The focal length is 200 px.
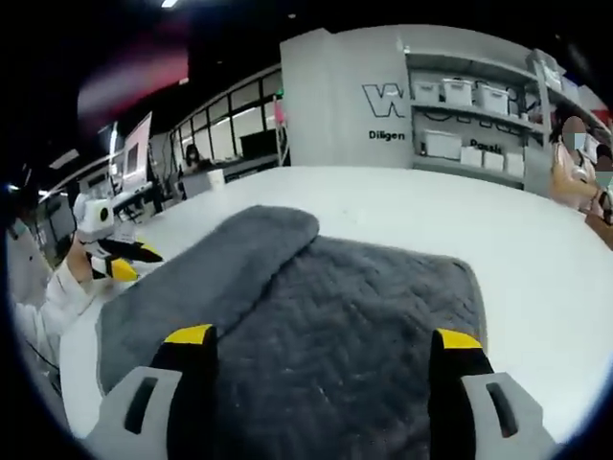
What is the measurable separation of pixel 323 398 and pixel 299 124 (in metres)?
2.973

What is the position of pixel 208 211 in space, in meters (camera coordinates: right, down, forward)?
(-0.305, -0.078, 0.507)

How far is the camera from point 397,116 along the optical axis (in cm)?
200.5

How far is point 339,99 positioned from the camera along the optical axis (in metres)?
2.191

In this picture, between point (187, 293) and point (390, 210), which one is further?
point (390, 210)

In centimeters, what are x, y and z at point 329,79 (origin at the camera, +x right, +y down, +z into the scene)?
(16.8, -212.0, 207.3)

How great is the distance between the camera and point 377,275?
0.205 metres

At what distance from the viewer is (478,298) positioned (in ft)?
0.484

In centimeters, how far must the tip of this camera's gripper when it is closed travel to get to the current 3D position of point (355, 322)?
3.9

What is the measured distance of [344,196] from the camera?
18.87 inches

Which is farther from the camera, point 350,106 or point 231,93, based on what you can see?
point 231,93

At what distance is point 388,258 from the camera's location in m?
0.231

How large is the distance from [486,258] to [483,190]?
0.484 meters

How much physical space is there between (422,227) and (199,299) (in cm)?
33.7

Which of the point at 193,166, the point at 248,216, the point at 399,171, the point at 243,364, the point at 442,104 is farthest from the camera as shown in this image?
the point at 193,166

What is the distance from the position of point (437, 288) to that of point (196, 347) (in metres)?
0.203

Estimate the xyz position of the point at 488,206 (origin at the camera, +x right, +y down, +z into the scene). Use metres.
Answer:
(0.431, -0.082, 0.370)

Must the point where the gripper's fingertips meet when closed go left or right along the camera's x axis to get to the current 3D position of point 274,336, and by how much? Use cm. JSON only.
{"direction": "left", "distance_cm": 4.7}

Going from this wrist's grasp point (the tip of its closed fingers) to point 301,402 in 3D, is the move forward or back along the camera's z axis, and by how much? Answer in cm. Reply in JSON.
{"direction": "back", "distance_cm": 2.7}

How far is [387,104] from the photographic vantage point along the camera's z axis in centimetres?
199.6

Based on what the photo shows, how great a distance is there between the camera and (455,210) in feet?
1.184

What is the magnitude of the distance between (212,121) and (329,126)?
12.150 feet

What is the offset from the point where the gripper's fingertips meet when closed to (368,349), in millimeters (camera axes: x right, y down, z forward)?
(27, 27, 4)

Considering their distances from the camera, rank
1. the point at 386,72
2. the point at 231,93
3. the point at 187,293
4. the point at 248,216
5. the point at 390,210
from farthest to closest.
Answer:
the point at 231,93 → the point at 386,72 → the point at 390,210 → the point at 248,216 → the point at 187,293

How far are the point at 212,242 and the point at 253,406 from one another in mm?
233

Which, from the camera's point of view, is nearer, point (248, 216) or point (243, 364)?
point (243, 364)

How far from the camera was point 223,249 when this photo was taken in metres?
0.252
